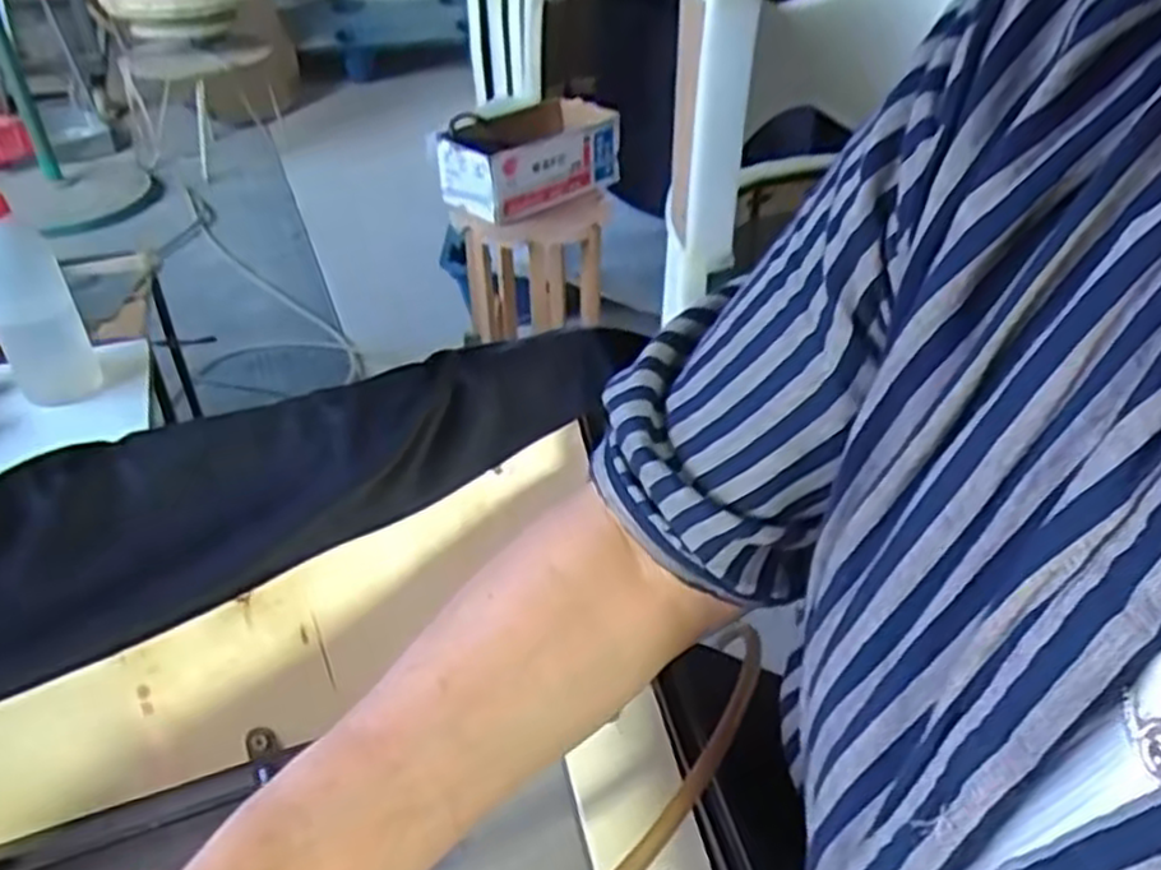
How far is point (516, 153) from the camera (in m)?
1.262
